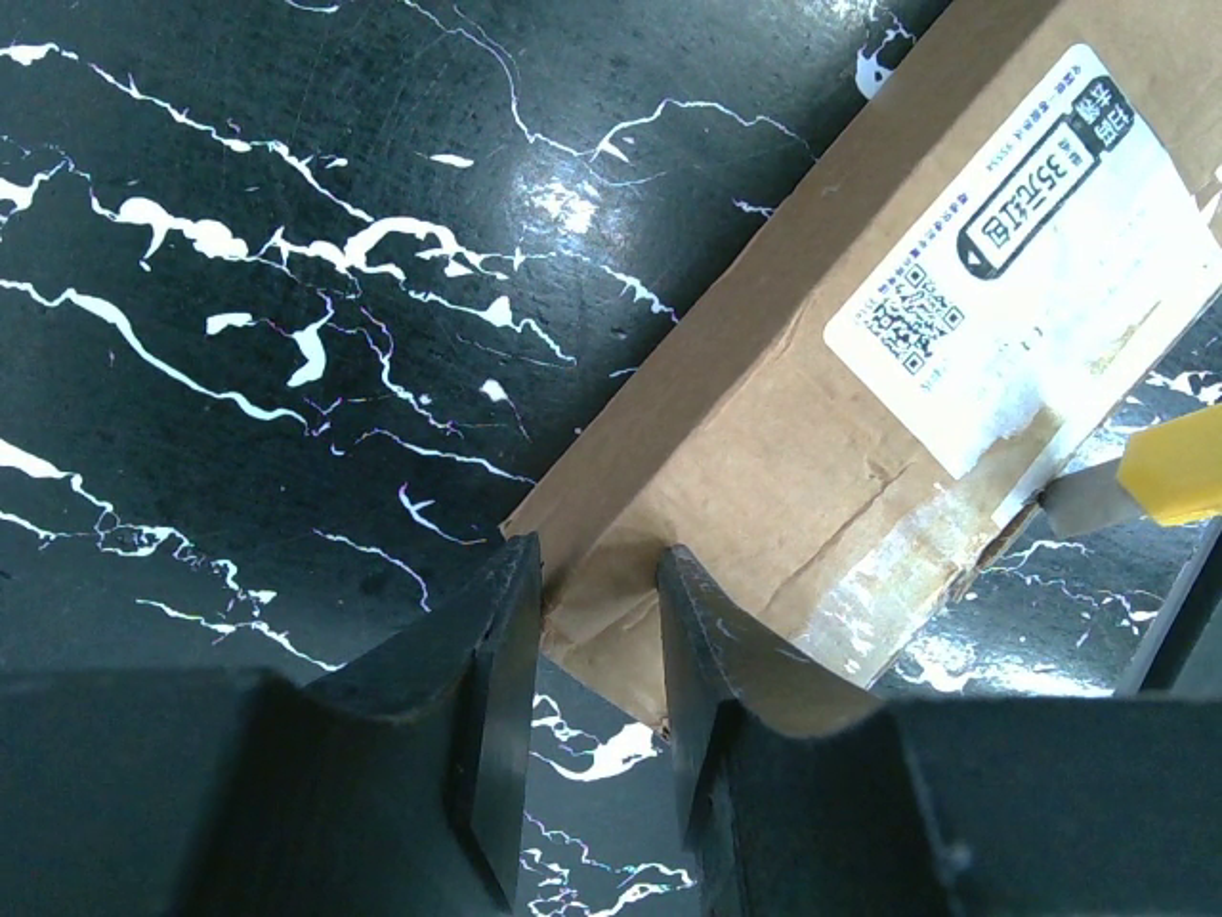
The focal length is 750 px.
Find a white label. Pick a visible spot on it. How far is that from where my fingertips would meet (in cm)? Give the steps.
Where the fingertips would meet: at (604, 562), depth ≈ 14.9 cm
White label: at (1066, 256), depth ≈ 14.9 cm
Forward = object depth - fingertip depth = 14.9 - 14.9 = 0.0 cm
Right of the fingertips ≈ 9.3 cm
Down from the fingertips ≈ -6.1 cm
Total distance = sqrt(forward^2 + right^2 + down^2) = sqrt(0.0^2 + 9.3^2 + (-6.1)^2) = 11.1 cm
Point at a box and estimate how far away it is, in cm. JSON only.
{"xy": [995, 253], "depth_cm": 14.6}
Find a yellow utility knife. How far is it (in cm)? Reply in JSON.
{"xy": [1165, 478], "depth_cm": 13.5}
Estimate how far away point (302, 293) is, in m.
0.188
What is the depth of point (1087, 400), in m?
0.157
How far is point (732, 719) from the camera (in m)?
0.071
